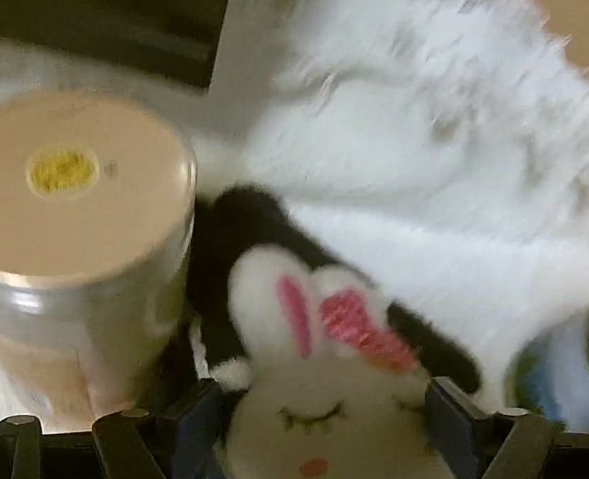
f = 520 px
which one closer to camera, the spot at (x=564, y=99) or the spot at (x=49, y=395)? The spot at (x=49, y=395).
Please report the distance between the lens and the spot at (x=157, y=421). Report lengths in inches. 3.9 inches.
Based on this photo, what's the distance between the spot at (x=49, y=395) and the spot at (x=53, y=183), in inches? 2.7 inches.
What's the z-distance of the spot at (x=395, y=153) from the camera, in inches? 10.3 inches.
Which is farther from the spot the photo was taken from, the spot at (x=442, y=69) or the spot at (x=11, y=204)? The spot at (x=442, y=69).
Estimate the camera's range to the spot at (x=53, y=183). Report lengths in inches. 4.8 inches.
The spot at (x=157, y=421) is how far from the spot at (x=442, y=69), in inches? 8.6 inches.
